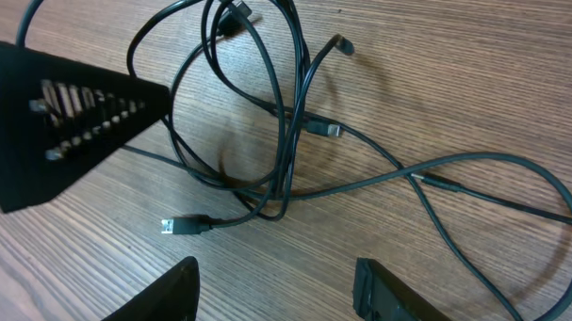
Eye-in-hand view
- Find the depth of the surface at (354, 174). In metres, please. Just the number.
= 0.211
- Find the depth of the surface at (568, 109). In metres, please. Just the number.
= 0.172
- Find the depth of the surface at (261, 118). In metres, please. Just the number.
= 0.239
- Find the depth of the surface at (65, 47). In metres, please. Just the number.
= 0.331
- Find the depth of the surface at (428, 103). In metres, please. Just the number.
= 0.198
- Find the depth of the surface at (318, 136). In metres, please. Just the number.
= 0.222
